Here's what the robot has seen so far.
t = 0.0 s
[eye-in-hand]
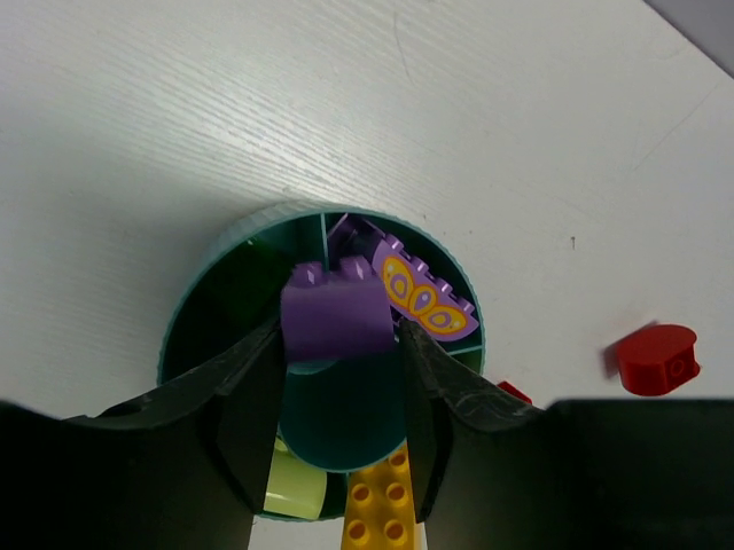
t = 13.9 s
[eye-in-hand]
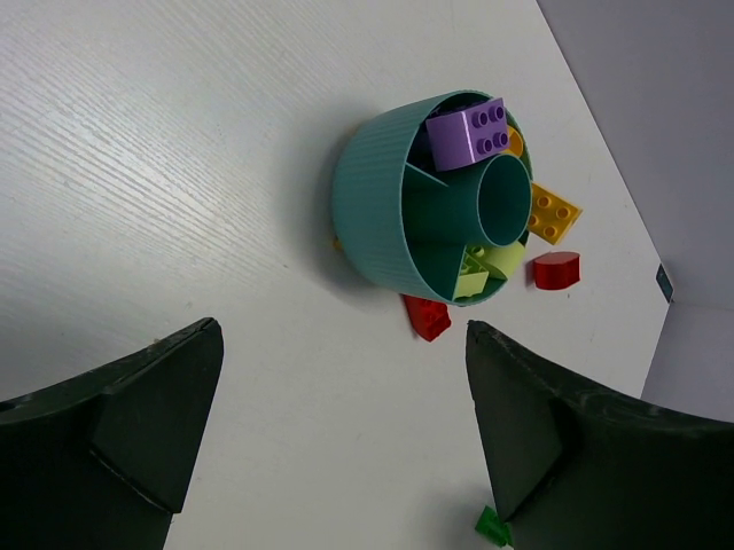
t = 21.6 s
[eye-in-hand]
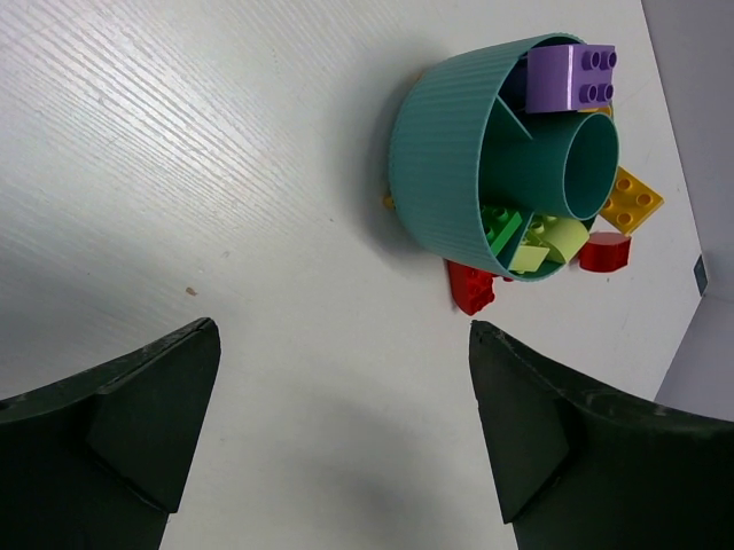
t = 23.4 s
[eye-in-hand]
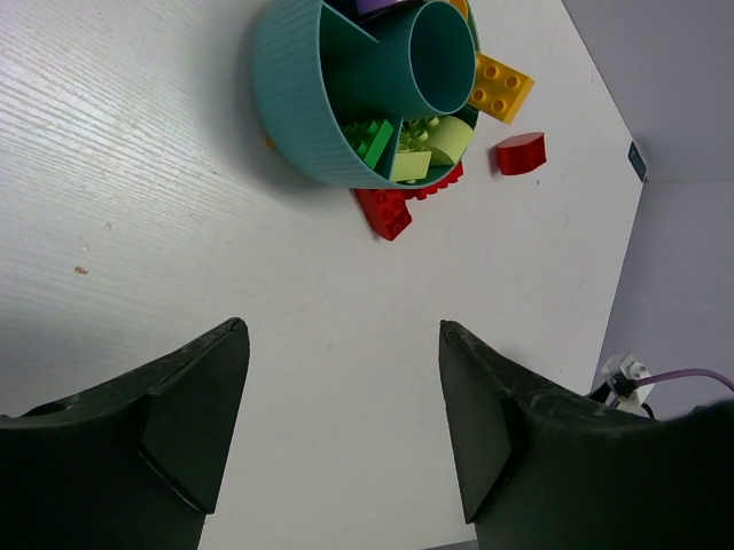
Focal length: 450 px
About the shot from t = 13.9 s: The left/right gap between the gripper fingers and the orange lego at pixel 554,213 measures six inches to the right.
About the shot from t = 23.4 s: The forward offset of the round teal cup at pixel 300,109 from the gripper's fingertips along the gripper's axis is six inches.
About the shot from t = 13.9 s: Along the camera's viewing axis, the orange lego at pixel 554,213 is thirteen inches out.
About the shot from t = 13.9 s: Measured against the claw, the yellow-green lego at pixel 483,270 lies right.
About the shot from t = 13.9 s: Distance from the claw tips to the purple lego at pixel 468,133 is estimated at seven inches.
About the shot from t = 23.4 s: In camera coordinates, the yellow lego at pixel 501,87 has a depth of twelve inches.
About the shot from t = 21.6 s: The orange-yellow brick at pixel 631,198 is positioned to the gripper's right.
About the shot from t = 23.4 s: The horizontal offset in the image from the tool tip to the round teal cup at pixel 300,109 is one inch to the left.
